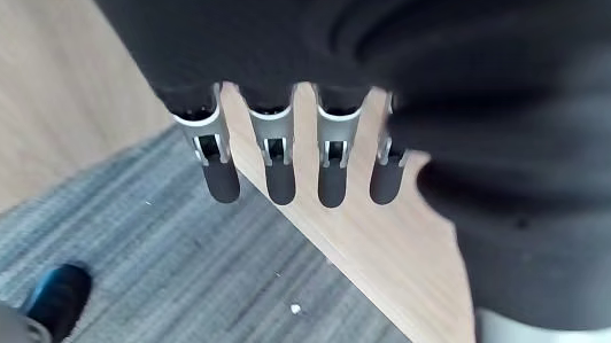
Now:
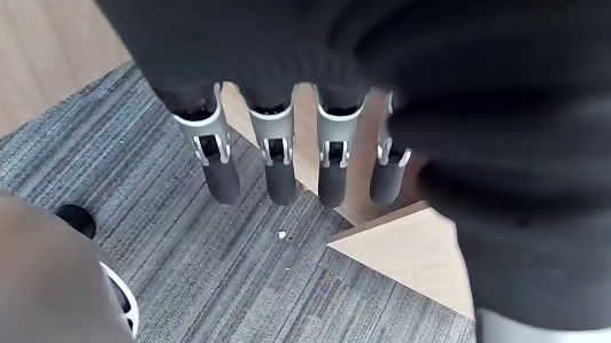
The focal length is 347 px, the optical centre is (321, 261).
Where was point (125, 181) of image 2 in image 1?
[144, 243]
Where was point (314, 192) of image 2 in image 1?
[335, 265]
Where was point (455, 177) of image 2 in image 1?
on the gripper
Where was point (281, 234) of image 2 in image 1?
[295, 307]
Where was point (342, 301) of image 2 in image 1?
out of view
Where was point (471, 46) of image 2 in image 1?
on the gripper
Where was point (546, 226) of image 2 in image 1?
on the gripper
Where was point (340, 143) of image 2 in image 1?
on the gripper
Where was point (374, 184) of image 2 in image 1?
on the gripper
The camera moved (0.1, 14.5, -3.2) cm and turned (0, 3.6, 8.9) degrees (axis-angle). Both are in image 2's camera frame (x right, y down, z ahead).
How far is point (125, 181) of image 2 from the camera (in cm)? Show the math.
Same point in image 1: (144, 243)
Lens distortion: small
With the camera's turn undone = (144, 243) rotated by (0, -3.6, -8.9) degrees = (115, 273)
Disparity in y = 273 - 181 = 92 px
Pixels from centre = 273 - 261 = 12 px
Depth = (focal length * move down - pixels from centre * move ahead) / disparity = (347 * 14.5 - 12 * (-3.2)) / 92 = (5031.5 - (-38.4)) / 92 = 5069.9 / 92 = 55.1 cm
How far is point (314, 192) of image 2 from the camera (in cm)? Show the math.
Same point in image 1: (335, 265)
Lens distortion: small
With the camera's turn undone = (335, 265) rotated by (0, -3.6, -8.9) degrees = (314, 264)
Disparity in y = 264 - 192 = 72 px
Pixels from centre = 264 - 261 = 3 px
Depth = (focal length * move down - pixels from centre * move ahead) / disparity = (347 * 14.5 - 3 * (-3.2)) / 72 = (5031.5 - (-9.6)) / 72 = 5041.1 / 72 = 70.0 cm
